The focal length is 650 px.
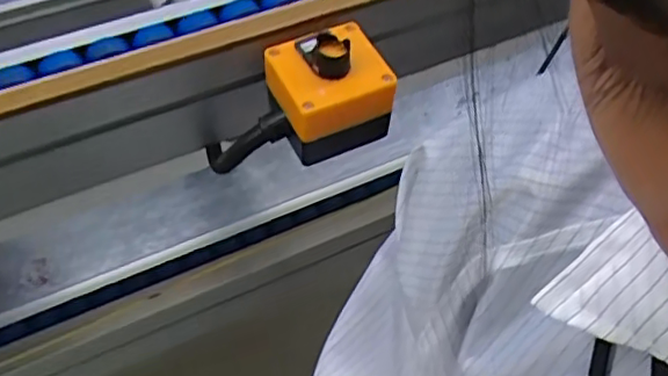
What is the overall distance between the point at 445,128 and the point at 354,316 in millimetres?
618

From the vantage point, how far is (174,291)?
2.448 ft

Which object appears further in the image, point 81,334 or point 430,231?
point 81,334

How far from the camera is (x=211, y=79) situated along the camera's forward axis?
51.5cm

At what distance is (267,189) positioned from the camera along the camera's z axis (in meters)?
0.884

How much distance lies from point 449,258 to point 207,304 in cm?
55.5

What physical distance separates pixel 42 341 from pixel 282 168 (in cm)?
37.0

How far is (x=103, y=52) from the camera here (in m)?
0.515

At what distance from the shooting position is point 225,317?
84.8 centimetres

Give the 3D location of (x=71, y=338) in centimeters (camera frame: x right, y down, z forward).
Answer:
(-28.8, 16.4, 71.4)

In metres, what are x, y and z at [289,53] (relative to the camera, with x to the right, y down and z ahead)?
(-0.034, -0.102, 0.497)

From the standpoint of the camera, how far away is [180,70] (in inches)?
19.58

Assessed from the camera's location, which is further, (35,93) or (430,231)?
(35,93)

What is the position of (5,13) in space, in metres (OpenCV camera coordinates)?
(-0.533, -0.283, 1.058)

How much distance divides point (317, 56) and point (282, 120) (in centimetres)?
6.3

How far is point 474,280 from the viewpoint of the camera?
11.58 inches

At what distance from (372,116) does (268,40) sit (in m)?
0.101

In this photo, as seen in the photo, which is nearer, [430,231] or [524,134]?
[524,134]

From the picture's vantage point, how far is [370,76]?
1.567 feet

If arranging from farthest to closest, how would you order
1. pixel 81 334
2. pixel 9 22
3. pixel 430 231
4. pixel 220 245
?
1. pixel 9 22
2. pixel 220 245
3. pixel 81 334
4. pixel 430 231

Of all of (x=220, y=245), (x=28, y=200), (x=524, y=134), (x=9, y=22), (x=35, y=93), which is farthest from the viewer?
(x=9, y=22)

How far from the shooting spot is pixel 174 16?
21.70 inches

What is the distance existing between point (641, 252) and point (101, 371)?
28.59 inches
